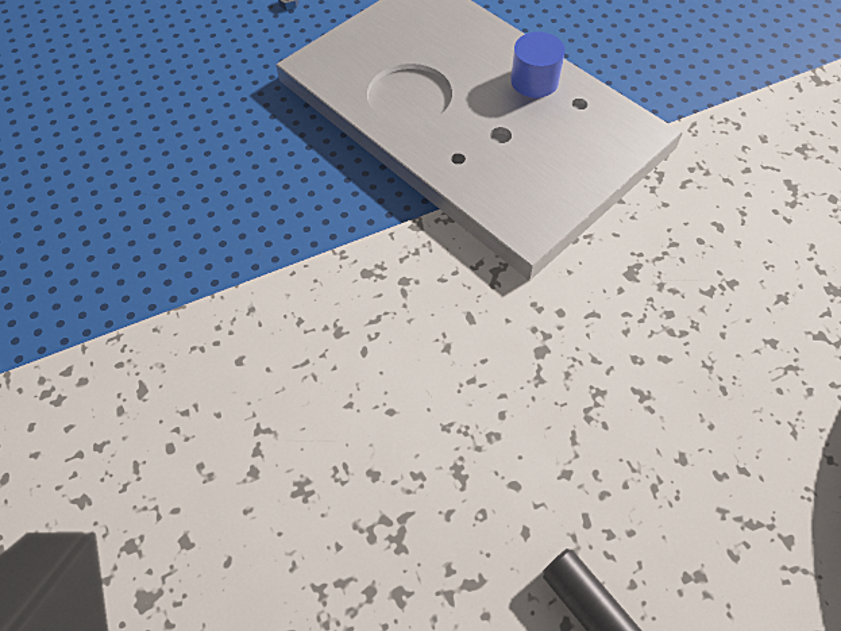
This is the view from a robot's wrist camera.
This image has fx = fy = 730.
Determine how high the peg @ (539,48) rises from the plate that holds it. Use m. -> 0.019 metres
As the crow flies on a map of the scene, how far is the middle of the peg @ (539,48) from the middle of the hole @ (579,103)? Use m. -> 0.025 metres
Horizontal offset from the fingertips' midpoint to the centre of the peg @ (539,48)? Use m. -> 0.245 metres
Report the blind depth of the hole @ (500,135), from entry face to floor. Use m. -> 0.004 metres
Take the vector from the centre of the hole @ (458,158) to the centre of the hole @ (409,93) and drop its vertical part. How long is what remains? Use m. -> 0.046 metres
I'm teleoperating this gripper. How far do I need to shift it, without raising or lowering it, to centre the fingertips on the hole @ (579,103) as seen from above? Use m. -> 0.234 metres
